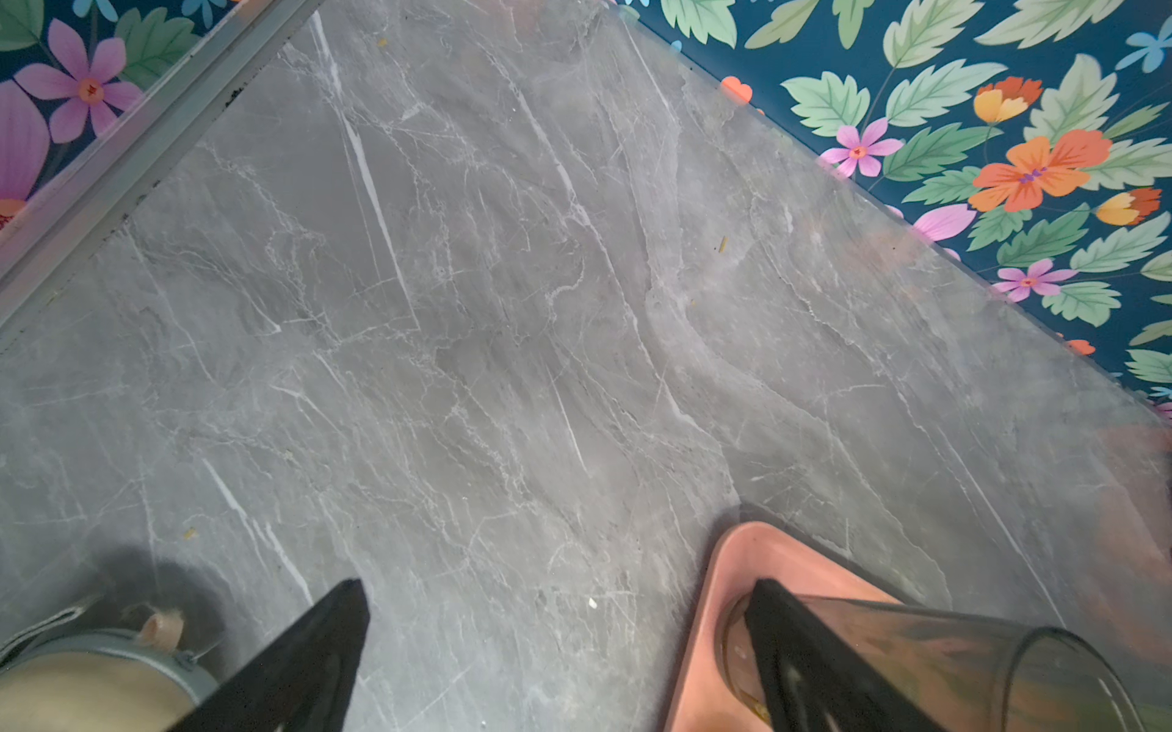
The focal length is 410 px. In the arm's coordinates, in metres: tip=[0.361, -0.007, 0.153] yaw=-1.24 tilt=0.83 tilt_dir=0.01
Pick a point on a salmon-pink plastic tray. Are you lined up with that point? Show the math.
Salmon-pink plastic tray: at (754, 552)
Spot straight below the gripper: (484, 548)
Gap right in the image ≈ 0.171 m
Gap up in the image ≈ -0.008 m
Image right, in the arm's axes = (cos(yaw), sin(yaw)) = (cos(-1.24), sin(-1.24)) = (0.325, -0.946)
Image up, in the arm's axes = (-sin(yaw), cos(yaw)) = (0.946, 0.325)
Move = gap right * image right + gap up * image up = 0.171 * (0.325, -0.946) + (-0.008) * (0.946, 0.325) = (0.048, -0.164) m
New position = tip + move = (0.361, -0.007) + (0.048, -0.164) = (0.409, -0.171) m
Distance to move = sqrt(0.048^2 + (-0.164)^2) = 0.171 m
Lined up (within 0.02 m)? 0.171 >= 0.02, so no
